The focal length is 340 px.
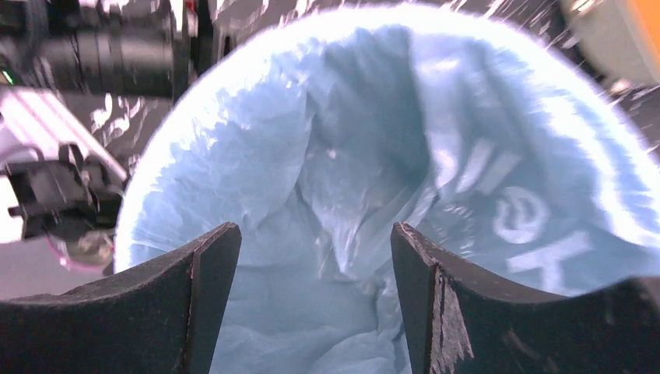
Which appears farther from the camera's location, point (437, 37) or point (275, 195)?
point (275, 195)

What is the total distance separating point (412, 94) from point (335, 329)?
0.779 ft

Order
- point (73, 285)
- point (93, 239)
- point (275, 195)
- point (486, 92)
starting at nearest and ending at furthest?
point (486, 92), point (275, 195), point (93, 239), point (73, 285)

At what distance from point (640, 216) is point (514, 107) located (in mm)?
66

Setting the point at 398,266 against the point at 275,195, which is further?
the point at 275,195

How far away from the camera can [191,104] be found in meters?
0.166

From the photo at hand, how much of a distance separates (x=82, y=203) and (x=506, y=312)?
0.445 metres

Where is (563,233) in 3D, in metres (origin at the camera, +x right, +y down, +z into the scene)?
(0.122, 0.022, 0.175)

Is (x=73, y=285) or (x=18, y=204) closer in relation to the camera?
(x=18, y=204)

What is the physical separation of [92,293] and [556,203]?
0.197m

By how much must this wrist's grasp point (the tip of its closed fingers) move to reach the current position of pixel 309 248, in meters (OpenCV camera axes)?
(-0.016, 0.048, 0.234)

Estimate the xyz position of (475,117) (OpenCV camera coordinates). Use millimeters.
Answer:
(78, -39, 180)

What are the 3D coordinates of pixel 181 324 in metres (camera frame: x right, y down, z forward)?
(-0.041, 0.037, 0.093)

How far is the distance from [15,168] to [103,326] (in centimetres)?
40.3

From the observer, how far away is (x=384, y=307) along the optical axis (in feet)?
1.178

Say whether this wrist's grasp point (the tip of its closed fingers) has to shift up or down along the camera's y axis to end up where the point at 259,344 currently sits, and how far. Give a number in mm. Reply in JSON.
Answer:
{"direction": "down", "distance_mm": 95}

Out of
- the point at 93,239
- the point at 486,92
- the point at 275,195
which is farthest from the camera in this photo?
the point at 93,239

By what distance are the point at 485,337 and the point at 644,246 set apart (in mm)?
114

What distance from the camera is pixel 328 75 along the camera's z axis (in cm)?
18.0

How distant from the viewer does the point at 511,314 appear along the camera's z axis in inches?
2.15

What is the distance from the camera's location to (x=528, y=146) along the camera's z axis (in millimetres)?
164

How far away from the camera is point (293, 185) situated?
26.5 centimetres

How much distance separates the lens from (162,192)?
6.86 inches

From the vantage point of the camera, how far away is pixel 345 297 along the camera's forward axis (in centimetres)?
39.1

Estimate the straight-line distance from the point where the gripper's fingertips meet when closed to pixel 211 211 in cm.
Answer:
8.7

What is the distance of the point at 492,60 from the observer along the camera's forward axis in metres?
0.151

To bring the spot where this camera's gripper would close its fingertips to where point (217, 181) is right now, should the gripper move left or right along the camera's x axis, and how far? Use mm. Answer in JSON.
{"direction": "left", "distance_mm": 60}
